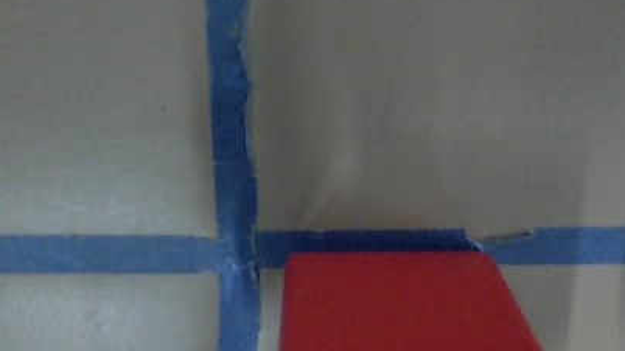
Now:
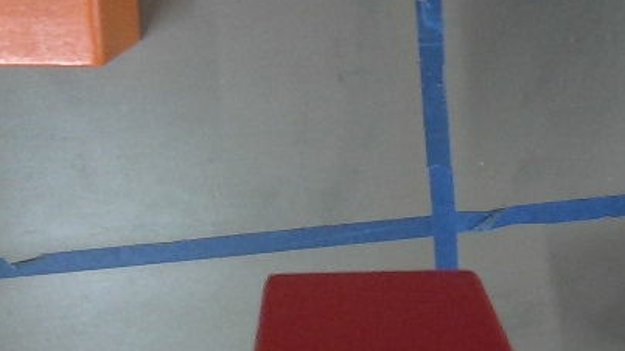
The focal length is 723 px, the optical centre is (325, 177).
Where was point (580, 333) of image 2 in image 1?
out of view
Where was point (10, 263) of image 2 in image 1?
[471, 239]
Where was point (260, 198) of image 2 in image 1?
out of view
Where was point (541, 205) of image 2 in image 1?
out of view
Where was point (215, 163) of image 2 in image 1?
out of view
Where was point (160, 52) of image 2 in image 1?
out of view
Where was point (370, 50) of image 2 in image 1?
out of view
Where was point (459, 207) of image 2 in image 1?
out of view
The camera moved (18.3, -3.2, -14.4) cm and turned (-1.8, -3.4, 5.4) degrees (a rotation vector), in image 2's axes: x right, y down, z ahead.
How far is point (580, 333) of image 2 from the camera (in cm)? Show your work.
Same point in image 1: out of view, so can't triangulate
Depth ≈ 32.3 cm
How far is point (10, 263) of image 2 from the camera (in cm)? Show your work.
Same point in image 1: (471, 239)
Lens distortion: small
Without the rotation = (471, 239) rotated by (1.8, 3.4, -5.4) degrees = (520, 201)
Parallax in x = 520 − 10 = 510 px
Pixels from centre = 520 − 325 = 195 px
Depth = (focal length × move right − pixels from centre × move ahead) / parallax = (723 × 18.3 − 195 × (-14.4)) / 510 = (13230.9 − (-2808)) / 510 = 16038.9 / 510 = 31.4 cm
